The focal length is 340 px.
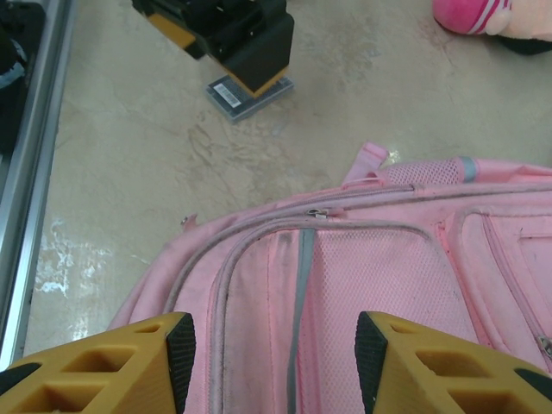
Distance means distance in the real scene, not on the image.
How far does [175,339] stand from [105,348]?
15 millimetres

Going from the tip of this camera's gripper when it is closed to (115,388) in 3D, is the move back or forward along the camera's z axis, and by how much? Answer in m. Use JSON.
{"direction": "back", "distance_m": 0.037}

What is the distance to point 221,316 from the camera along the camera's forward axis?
17.5cm

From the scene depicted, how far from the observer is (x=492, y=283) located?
20.6cm

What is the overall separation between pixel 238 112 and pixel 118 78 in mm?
136

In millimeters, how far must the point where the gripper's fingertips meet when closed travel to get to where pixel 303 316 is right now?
100

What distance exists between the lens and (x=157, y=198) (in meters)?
0.31

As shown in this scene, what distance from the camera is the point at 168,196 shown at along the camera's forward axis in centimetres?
30.8

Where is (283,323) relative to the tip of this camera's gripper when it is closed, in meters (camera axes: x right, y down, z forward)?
(0.004, 0.030, 0.088)

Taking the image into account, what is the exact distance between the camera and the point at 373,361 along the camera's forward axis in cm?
8.0

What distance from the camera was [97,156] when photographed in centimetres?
31.8

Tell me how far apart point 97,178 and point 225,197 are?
11.8cm

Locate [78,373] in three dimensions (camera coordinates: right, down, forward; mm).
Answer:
(-35, 31, 61)

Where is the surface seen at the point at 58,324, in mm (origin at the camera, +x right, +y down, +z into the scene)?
(-162, 90, 253)

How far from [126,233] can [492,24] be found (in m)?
0.47

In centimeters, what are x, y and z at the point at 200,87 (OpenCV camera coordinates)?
(-8.0, -12.8, 36.8)

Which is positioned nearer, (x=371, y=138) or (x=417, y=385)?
(x=417, y=385)

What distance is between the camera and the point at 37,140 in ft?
1.05

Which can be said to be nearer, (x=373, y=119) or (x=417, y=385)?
(x=417, y=385)

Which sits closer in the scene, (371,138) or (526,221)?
(526,221)

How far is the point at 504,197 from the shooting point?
255 millimetres

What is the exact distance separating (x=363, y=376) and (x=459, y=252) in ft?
0.52

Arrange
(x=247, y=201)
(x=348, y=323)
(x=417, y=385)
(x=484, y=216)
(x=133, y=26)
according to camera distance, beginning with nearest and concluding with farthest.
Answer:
1. (x=417, y=385)
2. (x=348, y=323)
3. (x=484, y=216)
4. (x=247, y=201)
5. (x=133, y=26)

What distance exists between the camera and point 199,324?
0.579ft

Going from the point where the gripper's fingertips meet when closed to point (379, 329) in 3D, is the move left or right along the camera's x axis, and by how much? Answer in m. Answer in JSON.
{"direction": "right", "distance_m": 0.023}

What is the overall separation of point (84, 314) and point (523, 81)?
1.814ft

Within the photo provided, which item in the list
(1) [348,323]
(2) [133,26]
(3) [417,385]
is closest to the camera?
(3) [417,385]
